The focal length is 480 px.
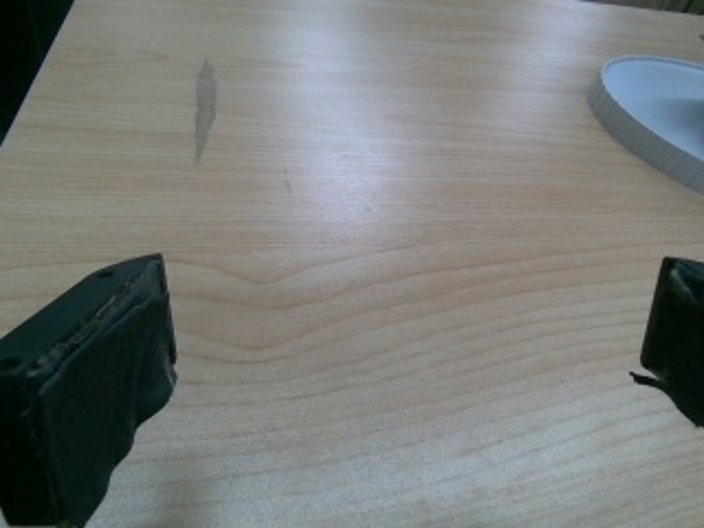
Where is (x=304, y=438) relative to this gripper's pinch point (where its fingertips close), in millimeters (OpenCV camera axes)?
(-23, 37, 9)

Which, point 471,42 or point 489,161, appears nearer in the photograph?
point 489,161

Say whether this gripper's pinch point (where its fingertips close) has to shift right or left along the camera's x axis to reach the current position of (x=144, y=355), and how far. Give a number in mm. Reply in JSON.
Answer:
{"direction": "left", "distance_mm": 44}

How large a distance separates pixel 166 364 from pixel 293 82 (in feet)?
0.675

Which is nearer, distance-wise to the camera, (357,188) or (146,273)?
(146,273)

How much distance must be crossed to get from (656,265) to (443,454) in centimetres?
13.5

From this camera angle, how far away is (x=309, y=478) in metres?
0.115

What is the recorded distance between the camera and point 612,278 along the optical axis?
7.29 inches

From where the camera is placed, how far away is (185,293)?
148 millimetres

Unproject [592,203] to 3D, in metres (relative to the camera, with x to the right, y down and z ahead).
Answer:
(0.112, -0.028, 0.220)

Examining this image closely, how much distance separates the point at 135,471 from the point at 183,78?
0.194 metres

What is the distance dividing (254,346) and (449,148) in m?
0.146

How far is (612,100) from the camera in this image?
10.93 inches

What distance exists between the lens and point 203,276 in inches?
6.06

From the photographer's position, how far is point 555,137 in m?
0.261

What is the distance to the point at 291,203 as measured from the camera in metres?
0.186

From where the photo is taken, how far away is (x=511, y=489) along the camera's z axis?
0.396 feet

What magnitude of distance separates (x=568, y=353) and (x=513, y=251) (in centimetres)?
4.7

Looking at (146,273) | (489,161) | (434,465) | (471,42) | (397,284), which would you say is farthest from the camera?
(471,42)

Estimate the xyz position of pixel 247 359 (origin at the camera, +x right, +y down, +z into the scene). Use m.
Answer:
(-0.029, 0.027, 0.135)

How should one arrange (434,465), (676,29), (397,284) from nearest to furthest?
(434,465)
(397,284)
(676,29)

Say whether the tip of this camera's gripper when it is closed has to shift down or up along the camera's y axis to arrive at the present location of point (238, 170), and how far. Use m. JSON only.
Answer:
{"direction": "up", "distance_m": 0.046}

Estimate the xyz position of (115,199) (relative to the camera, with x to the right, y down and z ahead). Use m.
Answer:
(-0.085, -0.023, 0.172)

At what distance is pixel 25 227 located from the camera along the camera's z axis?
6.15 inches

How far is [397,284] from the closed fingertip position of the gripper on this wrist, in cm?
5.1

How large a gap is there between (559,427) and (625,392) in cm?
3.0

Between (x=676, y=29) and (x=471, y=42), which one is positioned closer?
(x=471, y=42)
